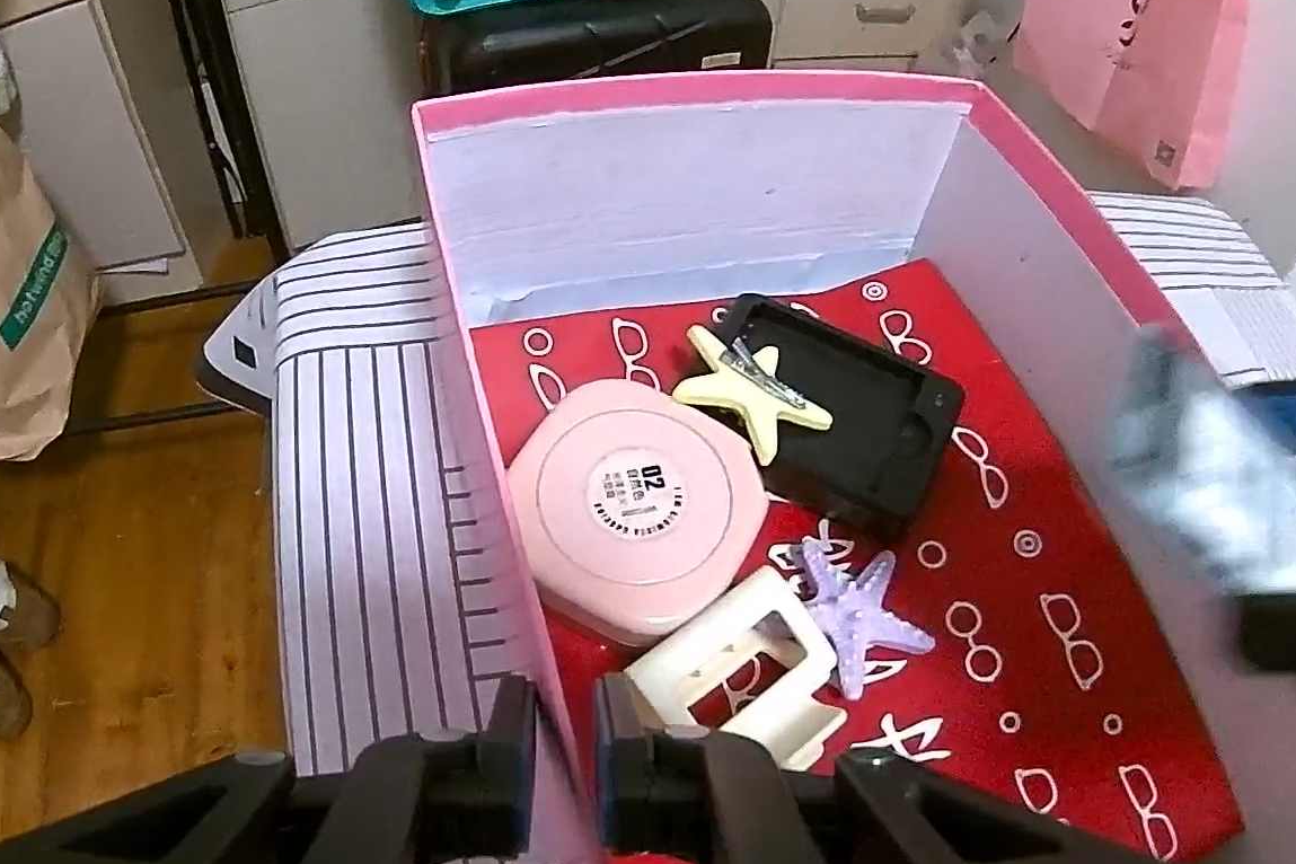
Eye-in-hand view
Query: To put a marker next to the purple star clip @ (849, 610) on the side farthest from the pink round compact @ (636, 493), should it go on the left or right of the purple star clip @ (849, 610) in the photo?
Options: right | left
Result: right
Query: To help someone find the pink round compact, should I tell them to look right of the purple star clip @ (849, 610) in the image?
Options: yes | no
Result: no
